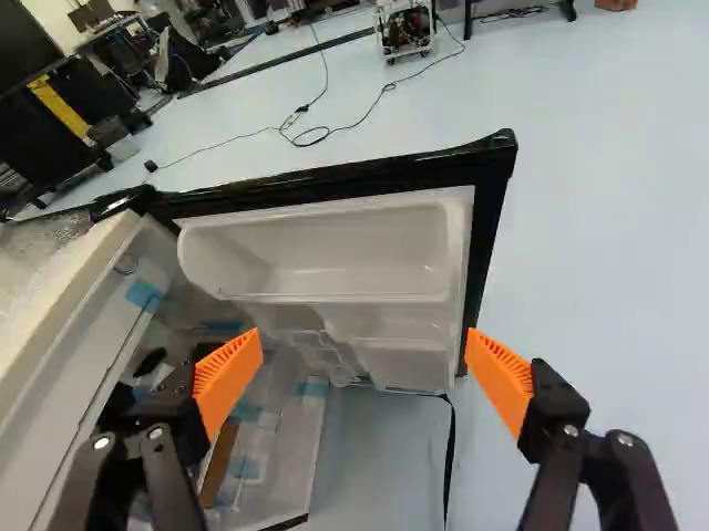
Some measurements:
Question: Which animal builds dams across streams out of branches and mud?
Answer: The beaver

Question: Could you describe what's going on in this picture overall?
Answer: A robot's gripper with orange fingertips is in front of a small open fridge whose door has white molded shelves. The pale floor stretches away behind it, with a long dark cable lying across it. Assorted equipment and clutter sit in the background.

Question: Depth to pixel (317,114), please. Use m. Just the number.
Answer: 2.330

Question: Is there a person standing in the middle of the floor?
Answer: No, nobody is standing there.

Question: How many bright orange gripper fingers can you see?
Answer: Two

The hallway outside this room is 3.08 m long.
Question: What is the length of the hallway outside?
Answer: 3.08 m

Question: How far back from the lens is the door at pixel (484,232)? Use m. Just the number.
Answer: 0.312

